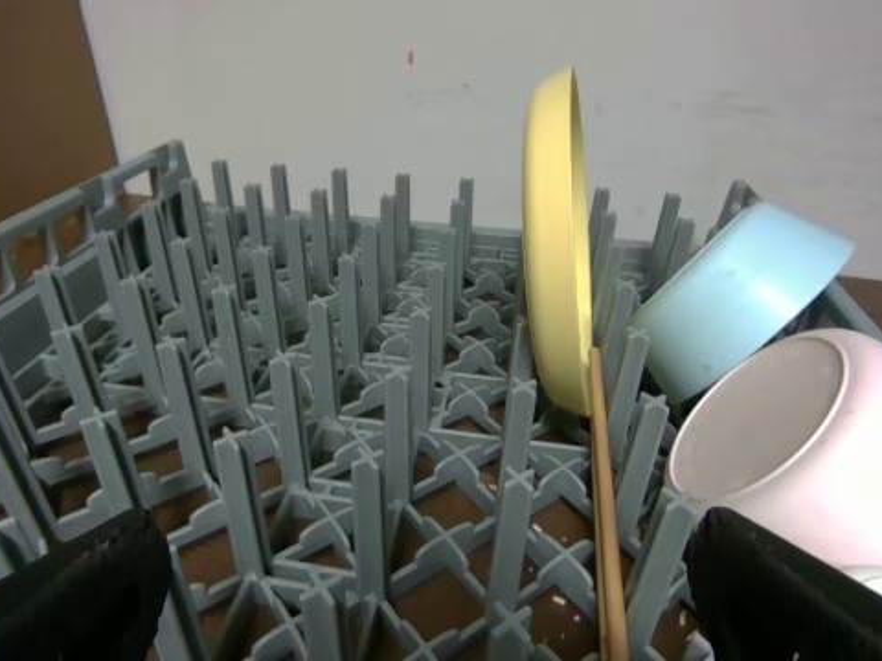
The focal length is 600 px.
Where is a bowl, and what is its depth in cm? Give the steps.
Location: (757, 274)
Endpoints: (651, 373), (812, 223)
Size in the image = √((812 - 651)² + (373 - 223)²) = 220 px
Physical size ≈ 10.4 cm
Depth = focal length · physical size / size in the image = 600 · 10.4 / 220 = 28.4 cm
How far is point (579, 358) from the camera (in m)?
0.268
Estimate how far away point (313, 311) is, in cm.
31.1
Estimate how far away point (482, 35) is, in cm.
52.7
